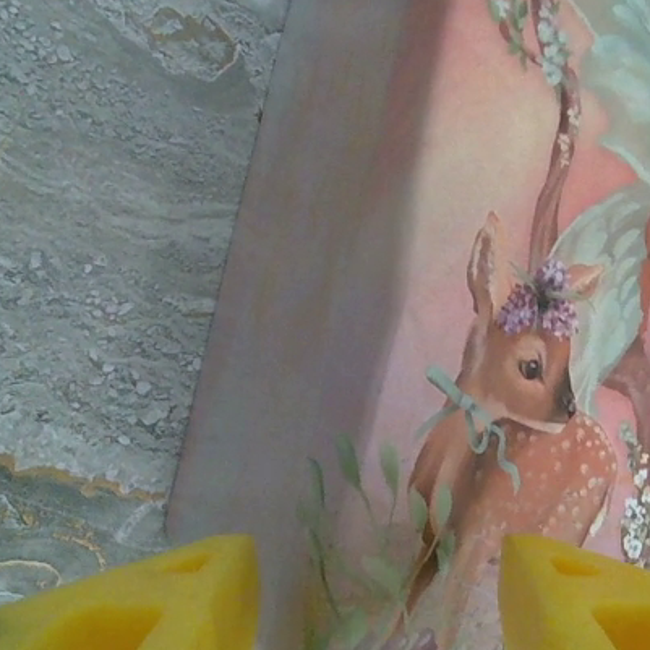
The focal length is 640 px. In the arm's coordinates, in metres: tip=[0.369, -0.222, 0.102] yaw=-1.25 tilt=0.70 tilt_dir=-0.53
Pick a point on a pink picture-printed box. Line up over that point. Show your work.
Pink picture-printed box: pixel (547, 289)
Going straight down, the gripper lands at: (378, 569)
Gap right in the image ≈ 0.032 m
Gap up in the image ≈ 0.042 m
Image right, in the arm's axes = (cos(yaw), sin(yaw)) = (cos(-1.25), sin(-1.25)) = (0.315, -0.949)
Image up, in the arm's axes = (-sin(yaw), cos(yaw)) = (0.949, 0.315)
Move = gap right * image right + gap up * image up = 0.032 * (0.315, -0.949) + 0.042 * (0.949, 0.315) = (0.050, -0.017) m
Target = tip + move = (0.369, -0.222) + (0.050, -0.017) = (0.419, -0.239) m
Length of the move = sqrt(0.050^2 + (-0.017)^2) = 0.053 m
Lined up to begin with (within 0.02 m)? 0.053 >= 0.02, so no
